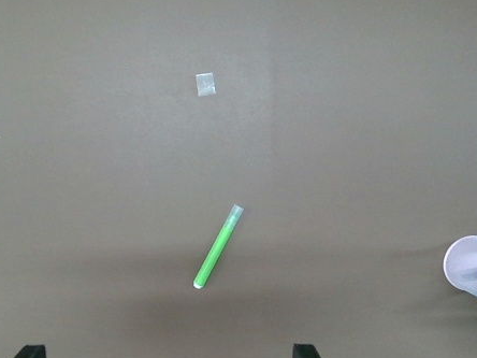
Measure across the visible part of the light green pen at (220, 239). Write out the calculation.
Real size ≈ 13.0 cm
Opposite edges: (196, 287), (238, 207)
Apparent size = sqrt((238 - 196)^2 + (287 - 207)^2) = 90 px
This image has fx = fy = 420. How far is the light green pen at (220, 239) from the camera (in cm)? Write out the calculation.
Distance from the camera = focal length * real size / apparent size = 420 * 13.0 / 90 = 60.7 cm
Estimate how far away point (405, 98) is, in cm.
57.9
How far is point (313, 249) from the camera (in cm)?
60.1
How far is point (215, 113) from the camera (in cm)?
58.5
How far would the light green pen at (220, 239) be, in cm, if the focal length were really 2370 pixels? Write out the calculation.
Distance from the camera = focal length * real size / apparent size = 2370 * 13.0 / 90 = 342.3 cm
